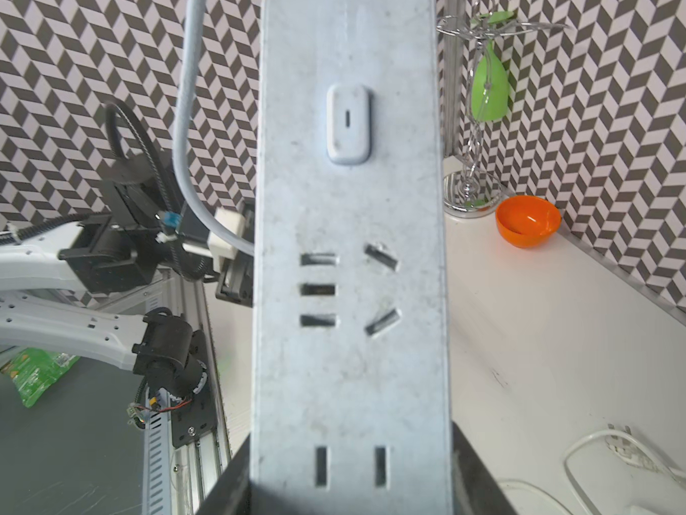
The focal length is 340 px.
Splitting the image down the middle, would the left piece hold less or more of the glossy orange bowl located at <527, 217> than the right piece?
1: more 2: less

2

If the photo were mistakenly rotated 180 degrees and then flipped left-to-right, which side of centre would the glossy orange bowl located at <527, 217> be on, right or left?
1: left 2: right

2

